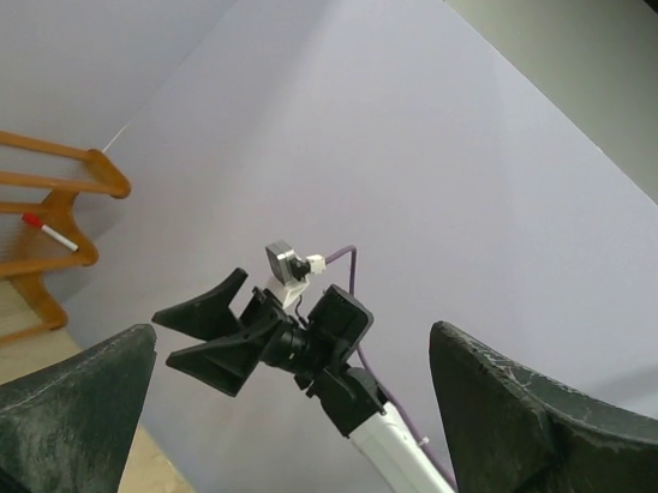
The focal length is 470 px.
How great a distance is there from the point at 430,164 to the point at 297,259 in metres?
0.39

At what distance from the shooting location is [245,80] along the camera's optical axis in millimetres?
873

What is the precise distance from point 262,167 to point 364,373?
18.01 inches

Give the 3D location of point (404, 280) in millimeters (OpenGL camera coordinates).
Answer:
(132, -59, -827)

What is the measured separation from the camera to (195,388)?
0.89m

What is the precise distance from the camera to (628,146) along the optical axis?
2335mm

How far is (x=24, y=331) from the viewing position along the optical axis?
2.583 ft

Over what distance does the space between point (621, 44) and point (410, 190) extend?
7.207 feet

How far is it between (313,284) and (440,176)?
293 millimetres

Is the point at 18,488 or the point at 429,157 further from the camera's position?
the point at 429,157

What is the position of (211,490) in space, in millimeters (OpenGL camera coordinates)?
(-227, -471, -882)

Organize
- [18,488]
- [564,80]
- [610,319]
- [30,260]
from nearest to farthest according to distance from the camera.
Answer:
[18,488] < [30,260] < [610,319] < [564,80]

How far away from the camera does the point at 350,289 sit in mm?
830

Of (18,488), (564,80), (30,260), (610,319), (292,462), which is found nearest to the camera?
(18,488)

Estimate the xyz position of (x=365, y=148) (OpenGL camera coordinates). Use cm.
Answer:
(6.5, 17.5, -83.8)

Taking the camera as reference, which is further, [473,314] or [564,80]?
[564,80]

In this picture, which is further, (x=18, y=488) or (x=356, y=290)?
(x=356, y=290)

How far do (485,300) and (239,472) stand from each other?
56.2 cm

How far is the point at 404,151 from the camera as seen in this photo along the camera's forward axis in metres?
0.83

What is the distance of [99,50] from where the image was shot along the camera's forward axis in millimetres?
724

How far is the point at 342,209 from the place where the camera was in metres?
0.84

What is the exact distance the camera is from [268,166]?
0.87 meters

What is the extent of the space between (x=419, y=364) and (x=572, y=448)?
0.79m
